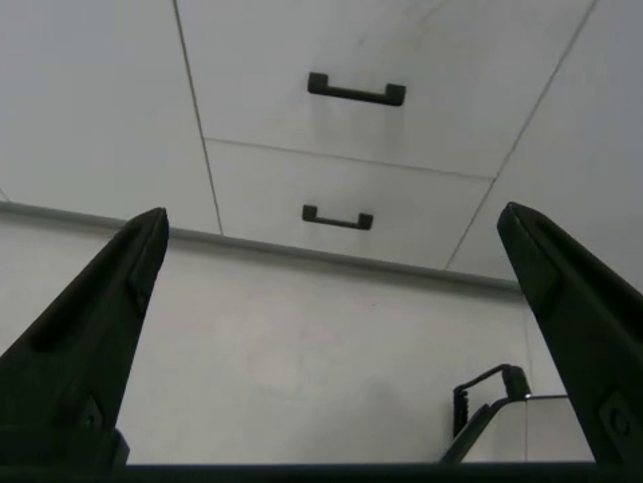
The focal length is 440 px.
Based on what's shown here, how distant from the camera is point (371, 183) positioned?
559 mm

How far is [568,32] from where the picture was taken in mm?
378

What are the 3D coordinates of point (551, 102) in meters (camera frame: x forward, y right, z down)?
(0.435, 0.222, -0.134)

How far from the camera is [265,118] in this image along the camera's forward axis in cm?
49.9

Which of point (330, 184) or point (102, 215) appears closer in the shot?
point (330, 184)

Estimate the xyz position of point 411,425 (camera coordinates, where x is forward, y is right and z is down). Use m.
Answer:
(0.660, 0.135, 0.277)

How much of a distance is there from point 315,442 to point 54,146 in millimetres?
551

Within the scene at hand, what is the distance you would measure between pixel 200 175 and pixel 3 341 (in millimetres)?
426

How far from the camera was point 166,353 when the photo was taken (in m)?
0.684

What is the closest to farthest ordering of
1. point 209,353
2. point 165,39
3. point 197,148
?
1. point 165,39
2. point 197,148
3. point 209,353

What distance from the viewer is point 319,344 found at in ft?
2.353

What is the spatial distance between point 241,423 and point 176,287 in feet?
0.839

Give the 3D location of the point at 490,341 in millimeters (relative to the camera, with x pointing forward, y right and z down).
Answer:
(752, 286, 170)

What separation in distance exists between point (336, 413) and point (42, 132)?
1.867ft

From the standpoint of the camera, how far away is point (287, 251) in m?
0.799

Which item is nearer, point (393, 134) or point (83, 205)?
point (393, 134)

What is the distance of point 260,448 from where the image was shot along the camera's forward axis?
24.36 inches

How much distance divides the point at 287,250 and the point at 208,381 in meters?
0.260

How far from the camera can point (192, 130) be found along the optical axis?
531mm

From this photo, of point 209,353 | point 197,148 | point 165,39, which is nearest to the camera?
point 165,39

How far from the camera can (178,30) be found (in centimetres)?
42.6

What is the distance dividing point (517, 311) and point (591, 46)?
51.1 centimetres
